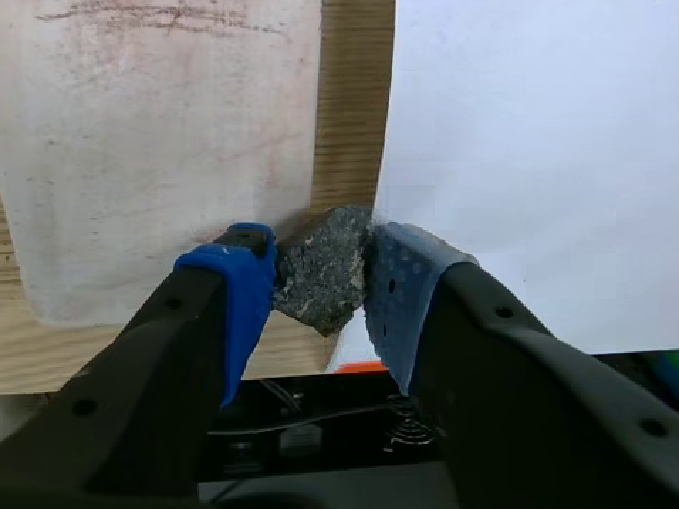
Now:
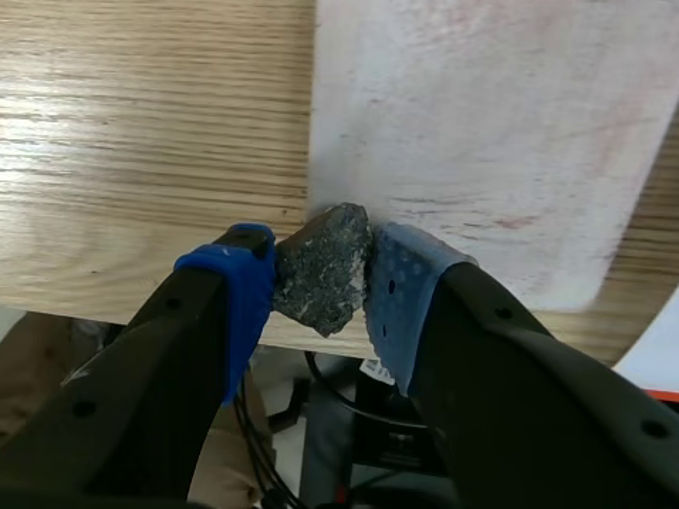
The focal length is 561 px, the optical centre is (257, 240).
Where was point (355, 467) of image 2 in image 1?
[201, 486]
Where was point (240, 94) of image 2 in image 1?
out of view
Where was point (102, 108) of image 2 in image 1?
out of view
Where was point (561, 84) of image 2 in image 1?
[216, 110]
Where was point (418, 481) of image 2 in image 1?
[263, 486]
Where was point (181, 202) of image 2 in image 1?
out of view
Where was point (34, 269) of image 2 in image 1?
out of view
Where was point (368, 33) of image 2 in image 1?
[25, 78]
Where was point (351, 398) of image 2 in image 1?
hidden
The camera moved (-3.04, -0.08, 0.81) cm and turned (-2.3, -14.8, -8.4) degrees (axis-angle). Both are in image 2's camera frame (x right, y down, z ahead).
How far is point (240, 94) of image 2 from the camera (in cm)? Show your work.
In image 1: out of view, so can't triangulate
Depth by eye ≈ 12.2 cm
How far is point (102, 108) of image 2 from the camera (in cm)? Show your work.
In image 1: out of view, so can't triangulate
Depth by eye ≈ 12.9 cm
